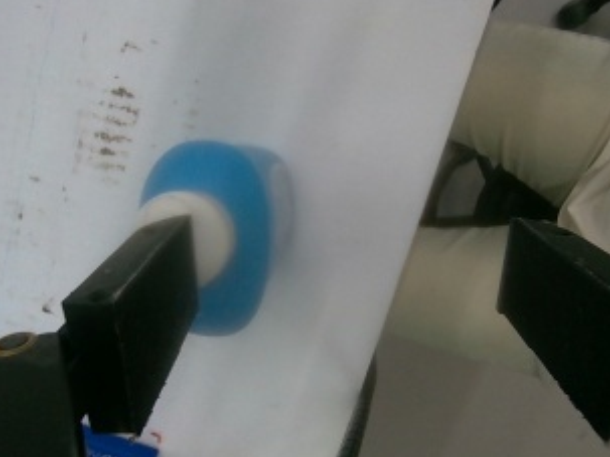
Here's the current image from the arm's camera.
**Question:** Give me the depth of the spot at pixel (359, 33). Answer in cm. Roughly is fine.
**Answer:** 31 cm

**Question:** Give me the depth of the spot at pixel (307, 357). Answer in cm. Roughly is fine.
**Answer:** 34 cm

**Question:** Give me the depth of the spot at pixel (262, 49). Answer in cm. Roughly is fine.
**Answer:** 31 cm

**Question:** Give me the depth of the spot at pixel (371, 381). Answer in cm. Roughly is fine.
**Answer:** 35 cm

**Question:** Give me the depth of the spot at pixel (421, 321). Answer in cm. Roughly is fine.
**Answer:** 49 cm

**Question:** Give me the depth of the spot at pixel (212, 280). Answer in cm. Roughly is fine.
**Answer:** 15 cm

